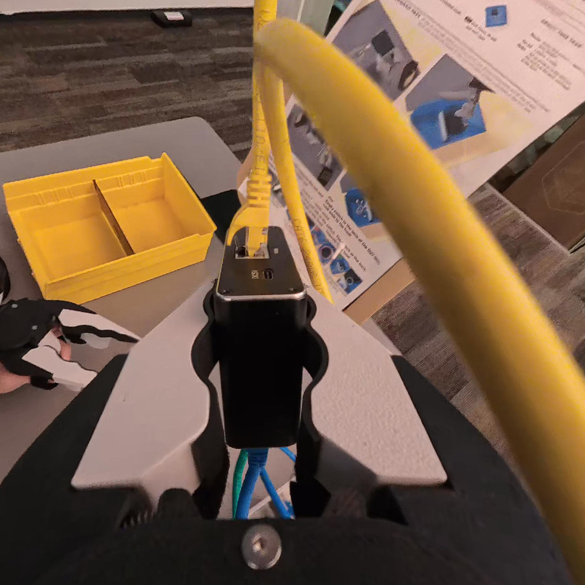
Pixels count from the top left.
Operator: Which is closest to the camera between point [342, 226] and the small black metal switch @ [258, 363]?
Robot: The small black metal switch @ [258, 363]
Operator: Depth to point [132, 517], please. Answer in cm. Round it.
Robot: 6 cm
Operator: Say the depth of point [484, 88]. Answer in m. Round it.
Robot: 0.39 m
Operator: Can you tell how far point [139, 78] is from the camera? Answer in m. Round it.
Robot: 2.18 m
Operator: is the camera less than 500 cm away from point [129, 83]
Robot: Yes
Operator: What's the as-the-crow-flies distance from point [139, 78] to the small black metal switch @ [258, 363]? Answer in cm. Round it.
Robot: 268 cm
